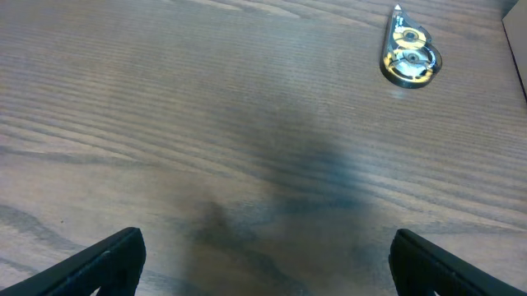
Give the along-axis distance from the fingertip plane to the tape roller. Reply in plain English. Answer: The tape roller: 0.165 m.
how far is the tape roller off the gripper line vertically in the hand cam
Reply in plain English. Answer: 0.042 m up relative to the gripper axis.
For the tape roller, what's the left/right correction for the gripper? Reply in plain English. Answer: 0.123 m to the right, approximately.
